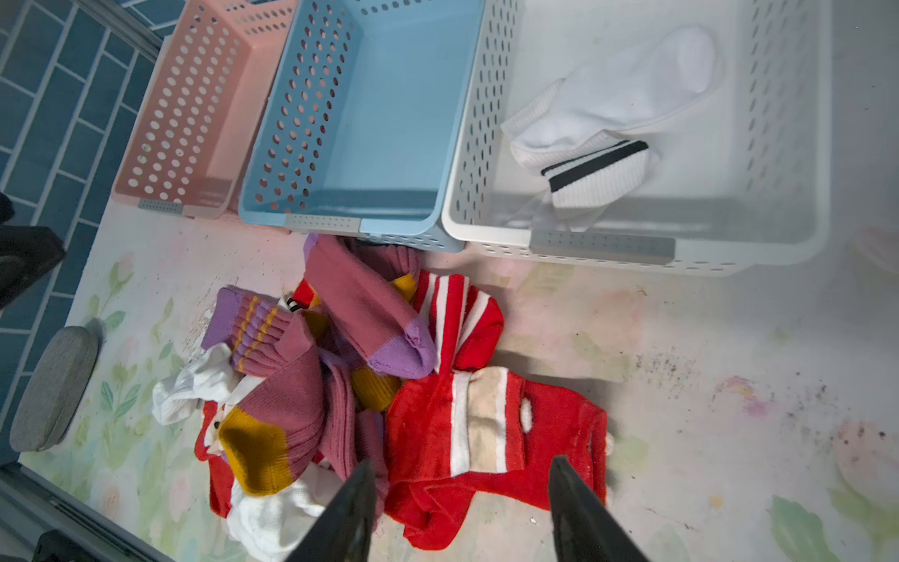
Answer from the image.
- Would the white basket @ (732, 205) need to be moved right to sit directly in line with the unmoving gripper? (Y/N)
- N.
- As pictured, are the gripper fingers to the right or the left of the white sock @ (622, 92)?
- Left.
- Answer up or down. In the frame, which way is the white sock from the white basket @ (732, 205)?
- Up.
